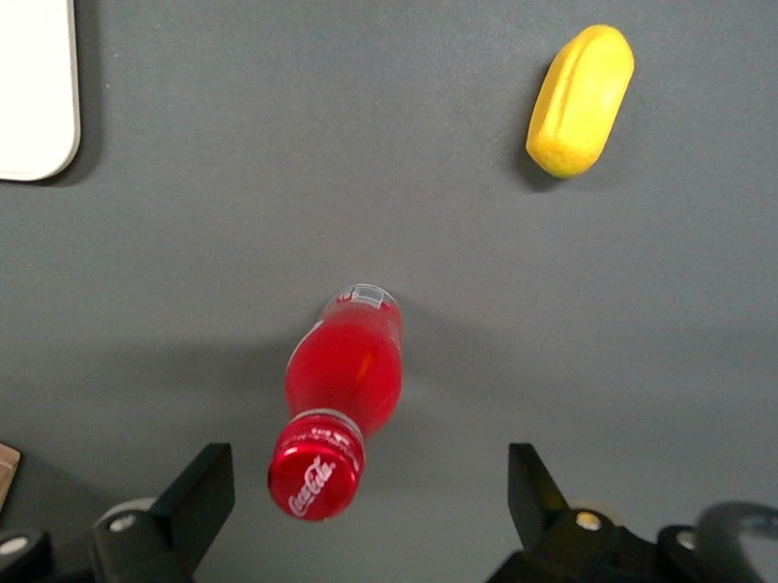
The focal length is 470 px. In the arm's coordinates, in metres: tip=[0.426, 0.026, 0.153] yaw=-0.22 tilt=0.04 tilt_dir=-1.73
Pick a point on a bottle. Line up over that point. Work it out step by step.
Bottle: at (342, 386)
Where the gripper would land: (365, 452)
Error right in the picture ≈ -0.009 m
Error up in the picture ≈ 0.016 m
Picture right, in the arm's axes = (cos(yaw), sin(yaw)) = (cos(-0.22), sin(-0.22)) = (0.976, -0.218)
Picture up, in the arm's axes = (-sin(yaw), cos(yaw)) = (0.218, 0.976)
Move = error right * picture right + error up * picture up = -0.009 * (0.976, -0.218) + 0.016 * (0.218, 0.976) = (-0.005, 0.018) m
Goal = tip + move = (0.426, 0.026) + (-0.005, 0.018) = (0.421, 0.044) m
Length of the move = sqrt((-0.005)^2 + 0.018^2) = 0.019 m
Lined up before moving (within 0.02 m)? 0.019 < 0.02, so yes
